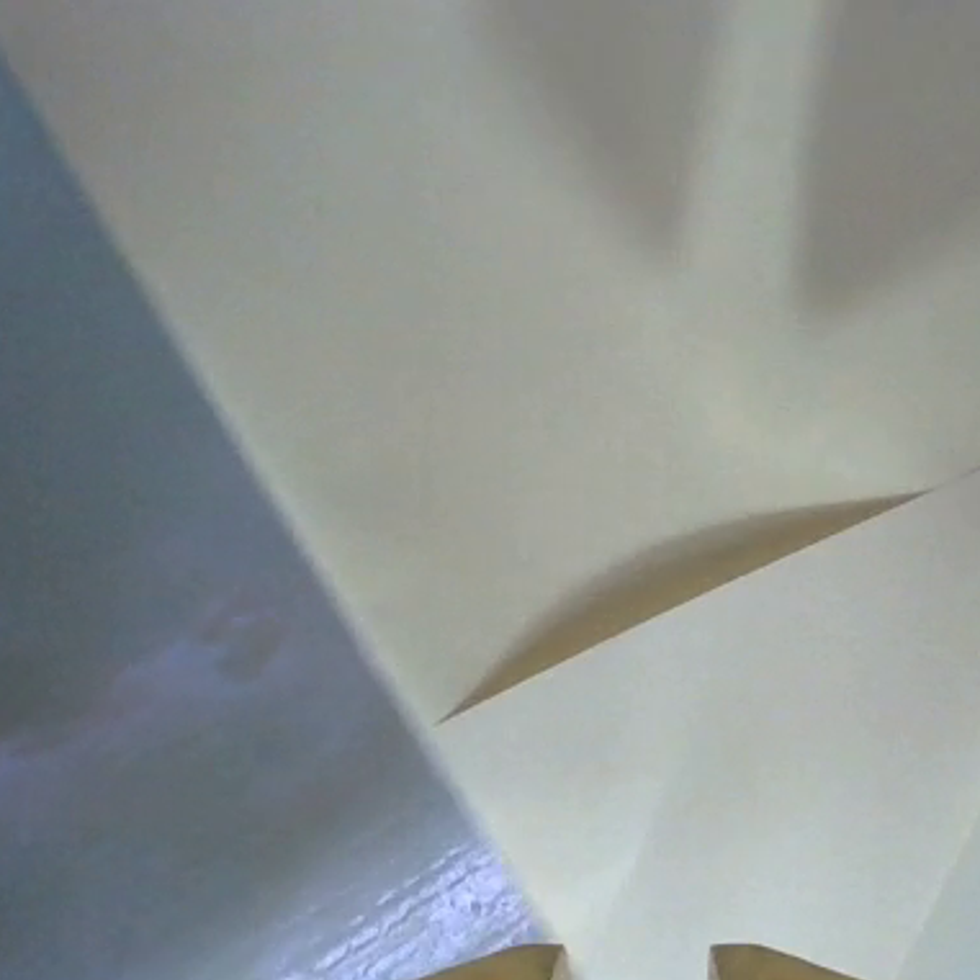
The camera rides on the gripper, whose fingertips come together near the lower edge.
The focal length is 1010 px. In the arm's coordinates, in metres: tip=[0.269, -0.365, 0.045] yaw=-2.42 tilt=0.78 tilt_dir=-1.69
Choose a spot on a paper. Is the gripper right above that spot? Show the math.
Paper: pixel (541, 289)
Going straight down, the gripper lands at: (454, 846)
Error right in the picture: about 0.011 m
Error up in the picture: about 0.072 m
Picture right, in the arm's axes = (cos(yaw), sin(yaw)) = (cos(-2.42), sin(-2.42)) = (-0.751, -0.661)
Picture up, in the arm's axes = (-sin(yaw), cos(yaw)) = (0.661, -0.751)
Move = error right * picture right + error up * picture up = 0.011 * (-0.751, -0.661) + 0.072 * (0.661, -0.751) = (0.039, -0.061) m
Goal = tip + move = (0.269, -0.365) + (0.039, -0.061) = (0.308, -0.426) m
Distance to move = sqrt(0.039^2 + (-0.061)^2) = 0.072 m
Lined up (within 0.02 m)? 0.072 >= 0.02, so no
